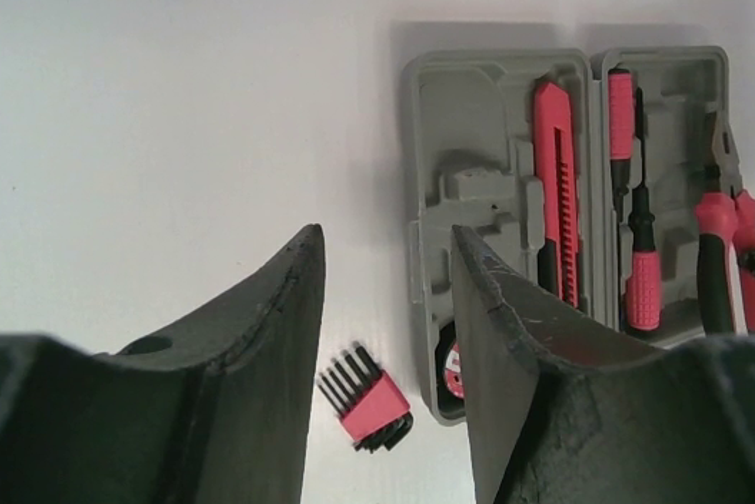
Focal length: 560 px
If the photo were mistakenly rotated 180 degrees and then flipped top-to-bottom, which side of centre would the thin red-handled screwdriver at (642, 288) be on, right or left?
left
If only the left half of the picture were blacked out, would the pliers at (728, 209) be mostly blacked out too?
no
